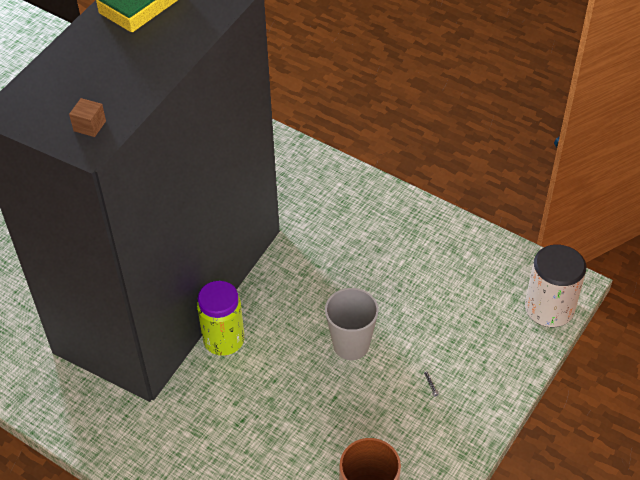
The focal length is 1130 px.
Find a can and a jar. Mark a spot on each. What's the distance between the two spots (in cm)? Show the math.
Can: at (555, 285), depth ≈ 158.1 cm
Jar: at (220, 318), depth ≈ 156.7 cm
Difference in the image plane ≈ 46.9 cm
Depth difference = 158.1 - 156.7 = 1.4 cm
Total distance = √(difference in the image plane² + depth difference²) = √(46.9² + 1.4²) = 46.9 cm
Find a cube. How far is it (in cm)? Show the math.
Pixel: (87, 117)
Edge pixels: (70, 112), (104, 122)
Size in pixels = √((104 - 70)² + (122 - 112)²) = 35 px
Real size ≈ 3.9 cm
Distance from the camera = focal length × real size / size in pixels = 1130 × 3.9 / 35 = 125.9 cm
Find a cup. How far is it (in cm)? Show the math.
Pixel: (351, 316)
Edge pixels: (352, 288), (352, 359)
Size in pixels = 359 - 288 = 71 px
Real size ≈ 10.3 cm
Distance from the camera = focal length × real size / size in pixels = 1130 × 10.3 / 71 = 163.9 cm
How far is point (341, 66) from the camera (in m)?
3.133
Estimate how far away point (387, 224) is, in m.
1.791
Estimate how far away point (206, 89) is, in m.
1.380
